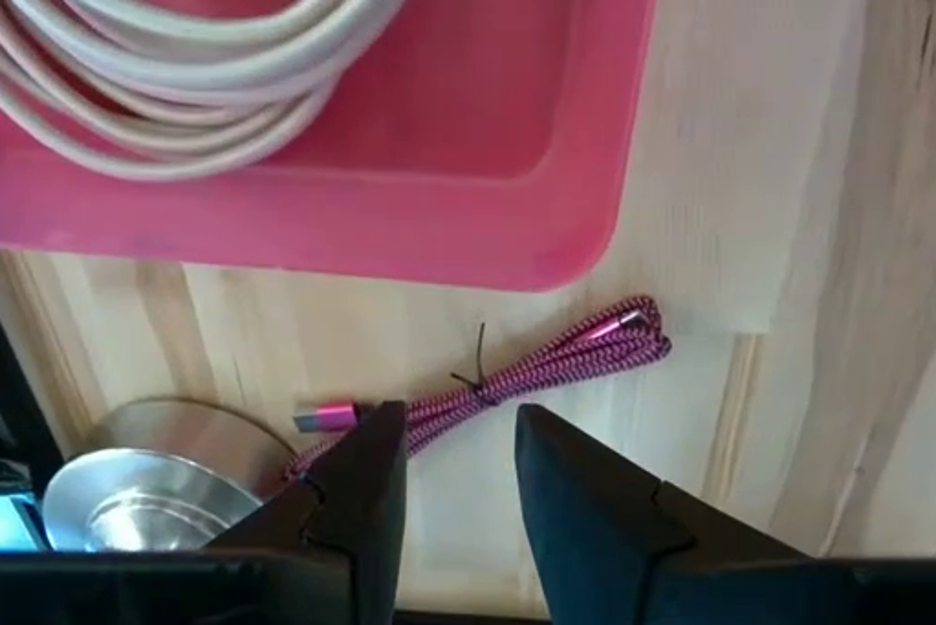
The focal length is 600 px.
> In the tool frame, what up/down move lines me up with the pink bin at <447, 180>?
1.4 inches up
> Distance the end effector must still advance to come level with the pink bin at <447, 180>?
4.6 inches
